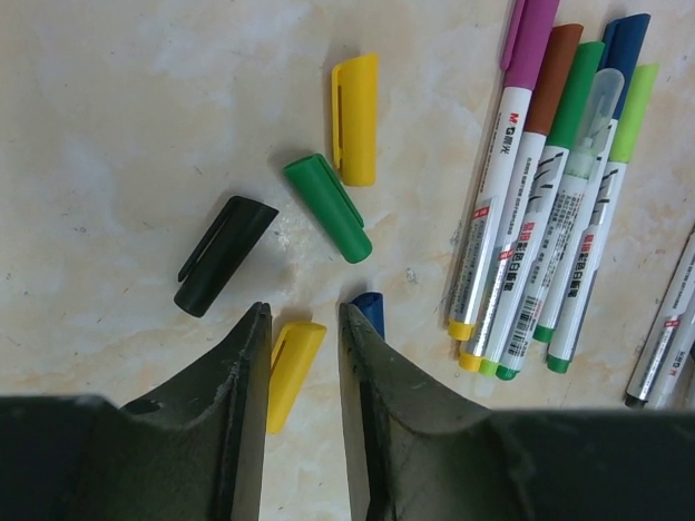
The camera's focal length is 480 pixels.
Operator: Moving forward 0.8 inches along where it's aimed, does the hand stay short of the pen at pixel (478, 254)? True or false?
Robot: True
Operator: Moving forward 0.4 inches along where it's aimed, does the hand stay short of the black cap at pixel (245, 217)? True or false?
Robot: True
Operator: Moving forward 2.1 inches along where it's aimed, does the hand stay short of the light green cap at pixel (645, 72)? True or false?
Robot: True
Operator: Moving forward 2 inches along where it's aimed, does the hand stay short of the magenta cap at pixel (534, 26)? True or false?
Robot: True
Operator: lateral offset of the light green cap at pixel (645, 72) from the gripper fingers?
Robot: 5.6 inches right
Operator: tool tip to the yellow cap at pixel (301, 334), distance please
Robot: About 0.8 inches
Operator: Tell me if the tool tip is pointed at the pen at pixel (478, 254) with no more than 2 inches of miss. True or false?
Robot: False
